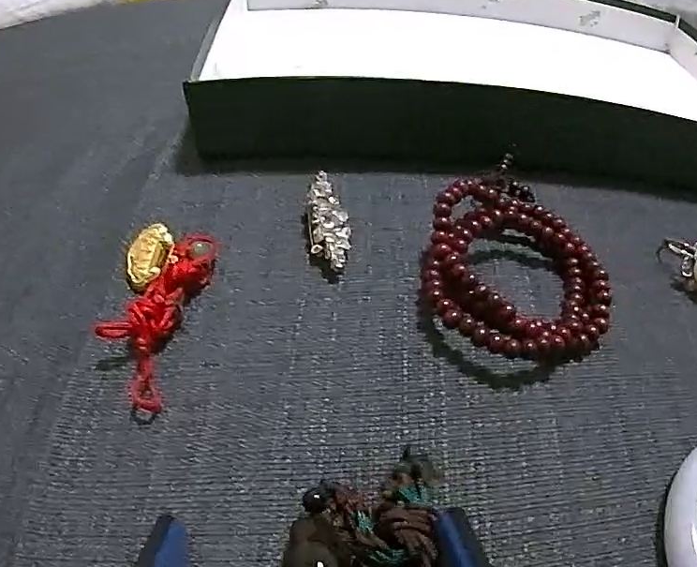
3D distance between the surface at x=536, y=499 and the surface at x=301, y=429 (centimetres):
6.2
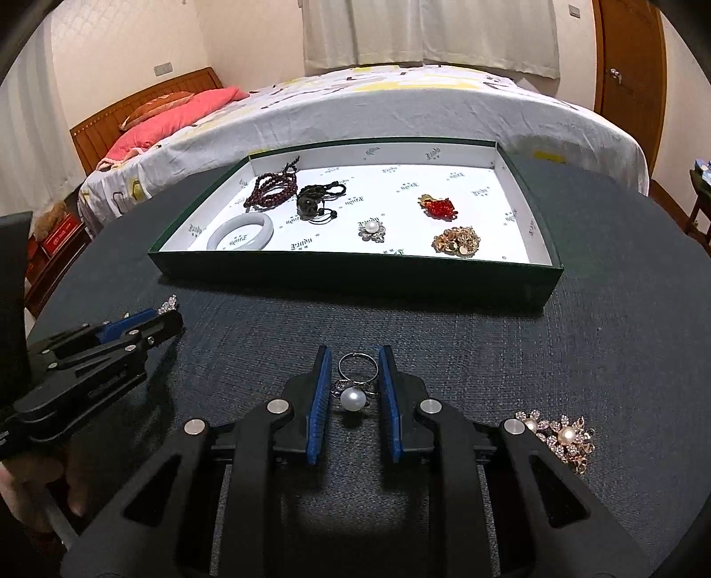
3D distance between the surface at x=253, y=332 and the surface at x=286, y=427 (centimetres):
11.2
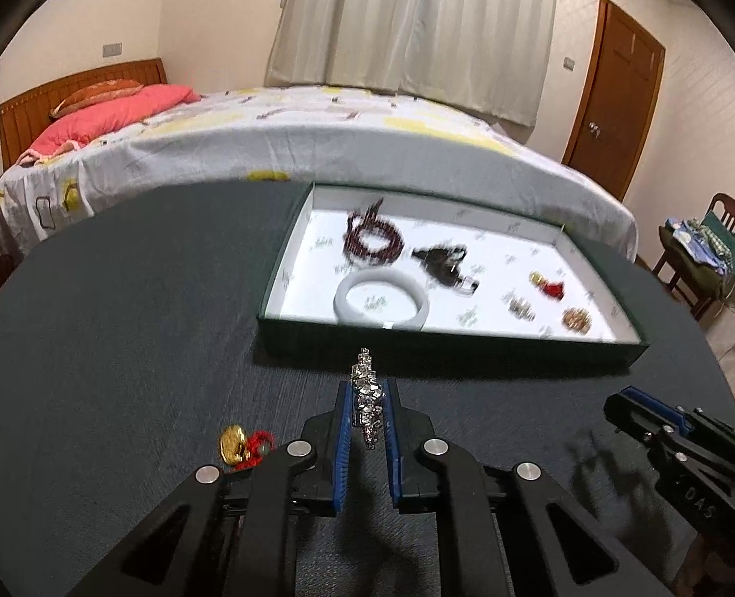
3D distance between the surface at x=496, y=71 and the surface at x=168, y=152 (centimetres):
181.8
